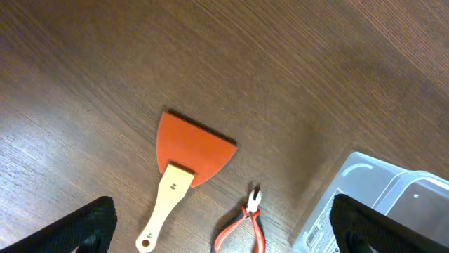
Gripper's trailing side when heading for the wooden handle @ (177, 179), camera view: right or left?
right
Suppose I rotate this shot 90° clockwise to make it portrait. Will the red-handled pliers @ (250, 213) sit lower or higher in the frame than the wooden handle @ (177, 179)?
lower
Scanning this photo from bottom to top, which do you reach first, the orange scraper @ (195, 153) or the red-handled pliers @ (250, 213)?
the red-handled pliers
If the photo were rotated 90 degrees clockwise, which would be further right: the orange scraper @ (195, 153) or the red-handled pliers @ (250, 213)?
the orange scraper
